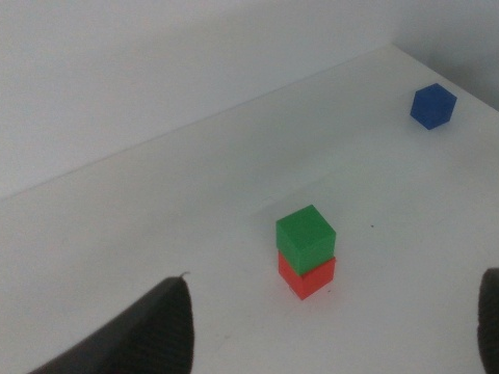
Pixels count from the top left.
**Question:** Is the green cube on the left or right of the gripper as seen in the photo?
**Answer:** Left

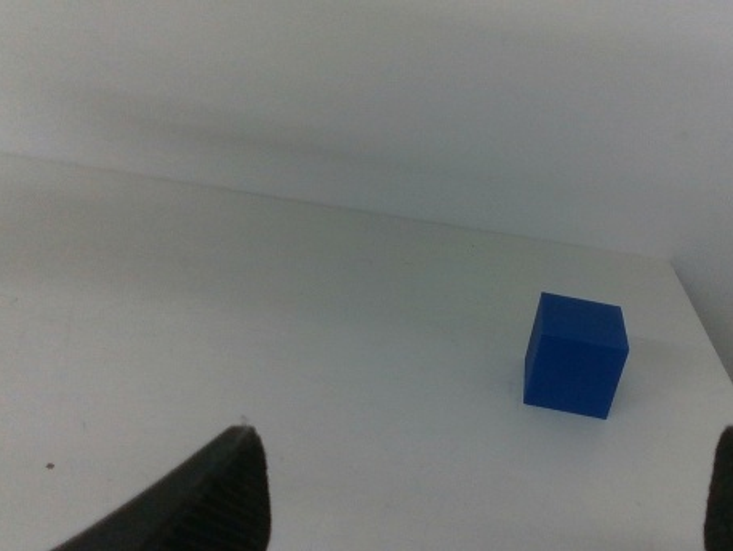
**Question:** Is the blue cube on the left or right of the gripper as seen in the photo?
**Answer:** Right

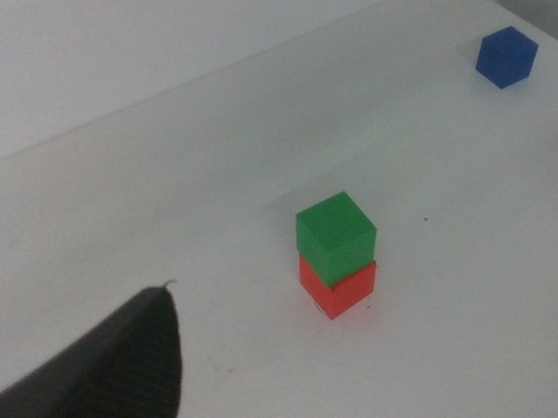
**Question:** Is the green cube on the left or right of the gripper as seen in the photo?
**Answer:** Left

